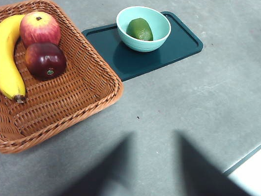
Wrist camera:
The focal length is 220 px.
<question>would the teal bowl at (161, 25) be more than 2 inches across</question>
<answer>yes</answer>
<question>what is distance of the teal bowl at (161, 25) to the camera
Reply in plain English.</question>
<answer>The teal bowl at (161, 25) sits about 20.1 inches away.</answer>
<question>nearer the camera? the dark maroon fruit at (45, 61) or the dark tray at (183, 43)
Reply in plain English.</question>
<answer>Closer: the dark maroon fruit</answer>
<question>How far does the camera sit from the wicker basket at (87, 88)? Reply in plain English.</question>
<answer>I'd estimate 16.2 inches.</answer>
